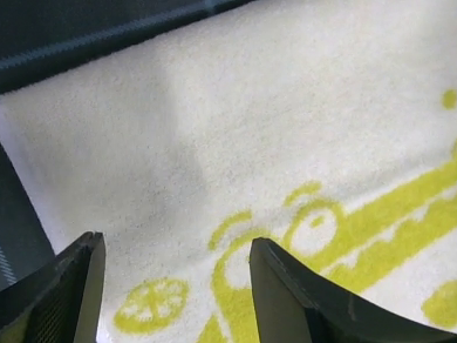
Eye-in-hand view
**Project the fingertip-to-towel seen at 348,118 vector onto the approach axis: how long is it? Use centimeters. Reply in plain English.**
The fingertips would come level with the towel seen at 348,118 after a forward move of 7.6 centimeters.

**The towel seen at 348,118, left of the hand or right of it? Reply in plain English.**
The side of the gripper that the towel seen at 348,118 is on is the right.

